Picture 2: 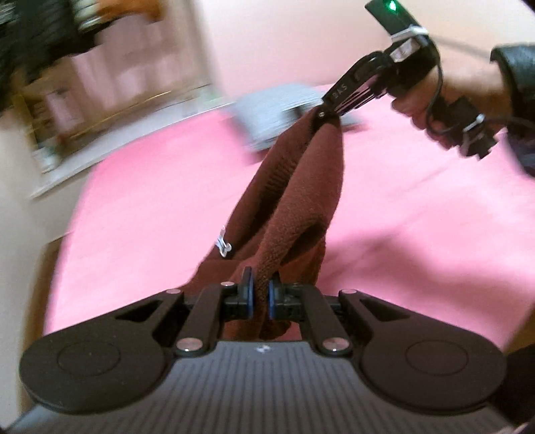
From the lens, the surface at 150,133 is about 1259 millimeters away.
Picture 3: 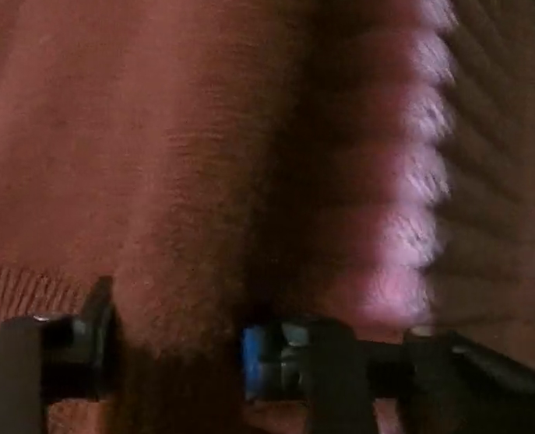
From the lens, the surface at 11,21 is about 251 millimeters away.
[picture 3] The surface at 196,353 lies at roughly 121 millimeters from the camera.
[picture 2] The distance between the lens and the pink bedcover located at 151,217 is 704 millimeters.
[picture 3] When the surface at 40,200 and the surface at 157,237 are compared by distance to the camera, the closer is the surface at 157,237.
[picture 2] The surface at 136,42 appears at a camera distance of 1363 millimeters.
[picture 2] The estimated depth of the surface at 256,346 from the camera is 62 millimeters.
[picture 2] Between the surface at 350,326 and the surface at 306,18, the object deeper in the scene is the surface at 306,18.
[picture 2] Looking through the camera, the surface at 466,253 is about 422 millimeters away.
